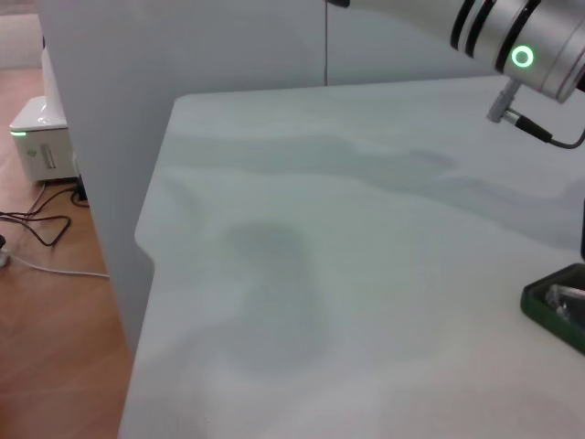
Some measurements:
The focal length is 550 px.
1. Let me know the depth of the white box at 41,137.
Depth: 2199 mm.
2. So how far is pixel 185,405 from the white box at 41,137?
I get 2145 mm.
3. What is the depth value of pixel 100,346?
About 1542 mm from the camera.
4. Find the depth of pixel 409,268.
Roughly 433 mm.
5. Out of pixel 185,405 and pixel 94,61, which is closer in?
Closer: pixel 185,405
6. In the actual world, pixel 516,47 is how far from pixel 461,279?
~168 mm
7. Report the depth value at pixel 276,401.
I'd say 324 mm.
